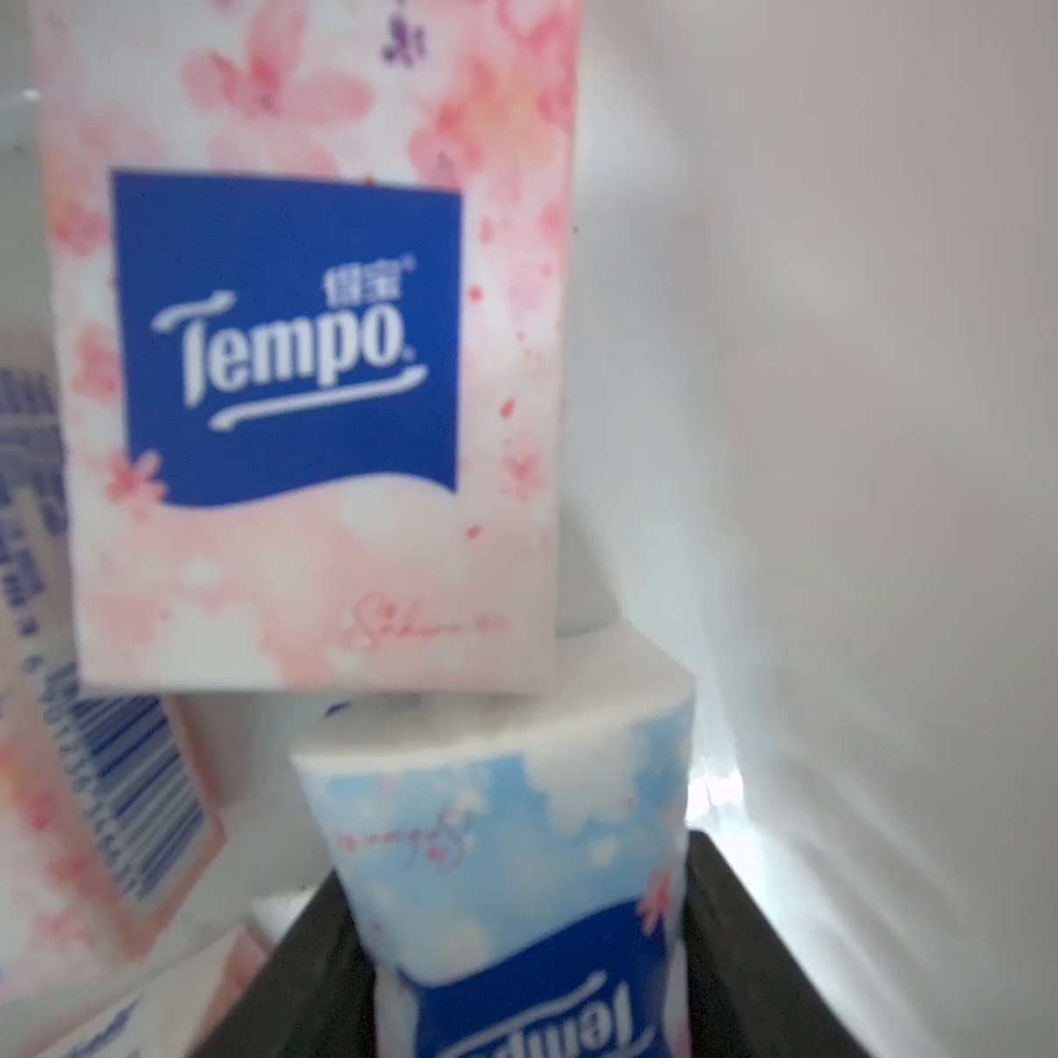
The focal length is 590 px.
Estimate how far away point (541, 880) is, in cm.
6.6
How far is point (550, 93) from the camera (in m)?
0.057
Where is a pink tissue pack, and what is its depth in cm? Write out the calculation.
Location: (308, 163)
Edges: (57, 345), (560, 345)
Apparent span = 560 − 57 = 503 px
Real span ≈ 4.9 cm
Distance = focal length × real span ÷ apparent span = 590 × 4.9 ÷ 503 = 5.7 cm
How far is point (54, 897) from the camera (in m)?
0.066
